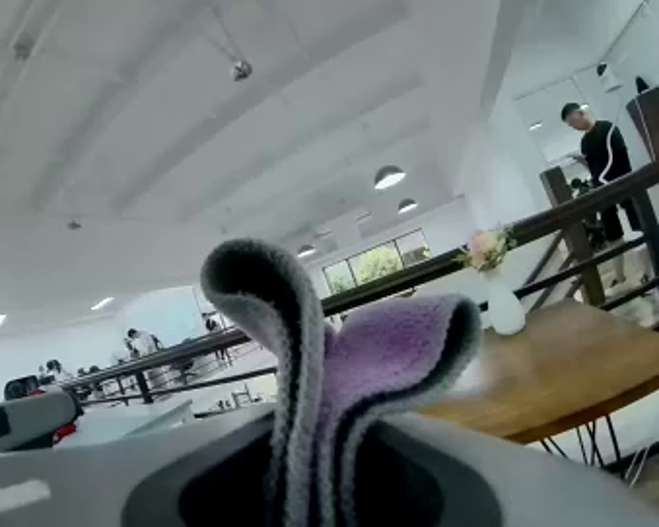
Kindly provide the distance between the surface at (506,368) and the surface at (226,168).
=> About 17.2 feet.
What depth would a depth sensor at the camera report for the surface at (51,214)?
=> Roughly 11.9 feet.
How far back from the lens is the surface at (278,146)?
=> About 16.3 feet.
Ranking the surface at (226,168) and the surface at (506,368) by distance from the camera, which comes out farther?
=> The more distant is the surface at (226,168).
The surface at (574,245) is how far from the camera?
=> Close to 7.1 feet.
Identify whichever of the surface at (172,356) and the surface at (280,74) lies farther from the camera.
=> The surface at (280,74) is further.
